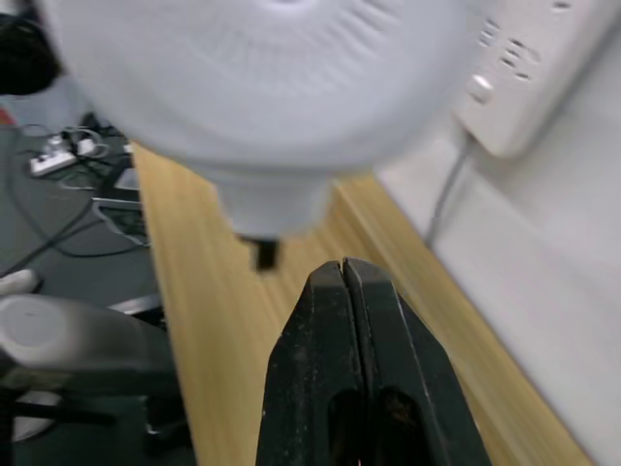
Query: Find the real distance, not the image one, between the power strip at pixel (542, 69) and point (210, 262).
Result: roughly 330 millimeters
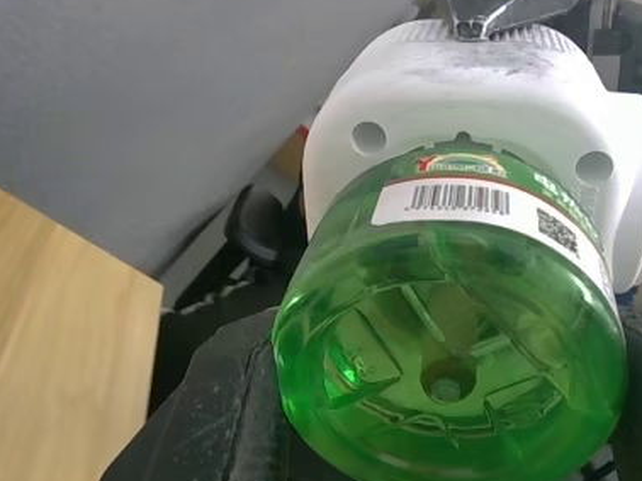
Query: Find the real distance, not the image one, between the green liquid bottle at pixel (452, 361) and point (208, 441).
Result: roughly 31 millimeters
